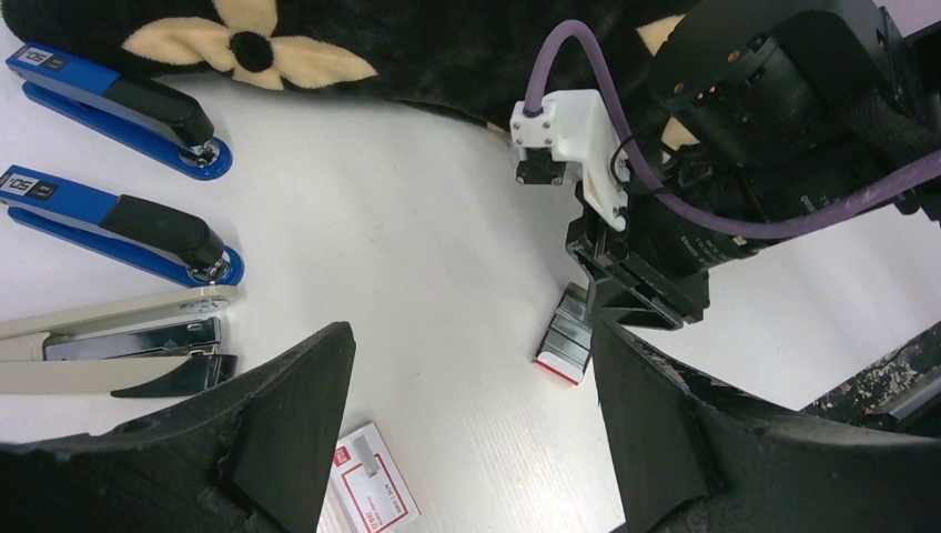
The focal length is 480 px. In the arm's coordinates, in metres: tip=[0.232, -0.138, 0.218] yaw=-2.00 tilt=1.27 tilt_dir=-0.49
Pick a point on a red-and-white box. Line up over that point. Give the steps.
Red-and-white box: pixel (367, 482)
Where the gripper would land: (414, 403)
Error right in the image ≈ -0.028 m
Error up in the image ≈ -0.051 m
Image right, in the arm's axes = (cos(yaw), sin(yaw)) = (cos(-2.00), sin(-2.00)) = (-0.416, -0.909)
Image up, in the arm's axes = (-sin(yaw), cos(yaw)) = (0.909, -0.416)
Move = error right × image right + error up × image up = -0.028 × (-0.416, -0.909) + (-0.051) × (0.909, -0.416) = (-0.035, 0.047) m
Goal = tip + move = (0.232, -0.138) + (-0.035, 0.047) = (0.197, -0.091) m
Distance to move = √((-0.035)² + 0.047²) = 0.059 m
Lined up already (within 0.02 m)? 0.059 ≥ 0.02, so no
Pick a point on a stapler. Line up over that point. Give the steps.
Stapler: pixel (151, 117)
Where the gripper would land: (414, 403)
Error right in the image ≈ -0.186 m
Error up in the image ≈ 0.172 m
Image right, in the arm's axes = (cos(yaw), sin(yaw)) = (cos(-2.00), sin(-2.00)) = (-0.416, -0.909)
Image up, in the arm's axes = (-sin(yaw), cos(yaw)) = (0.909, -0.416)
Move = error right × image right + error up × image up = -0.186 × (-0.416, -0.909) + 0.172 × (0.909, -0.416) = (0.234, 0.098) m
Goal = tip + move = (0.232, -0.138) + (0.234, 0.098) = (0.466, -0.040) m
Distance to move = √(0.234² + 0.098²) = 0.254 m
Lined up already (within 0.02 m)? 0.254 ≥ 0.02, so no
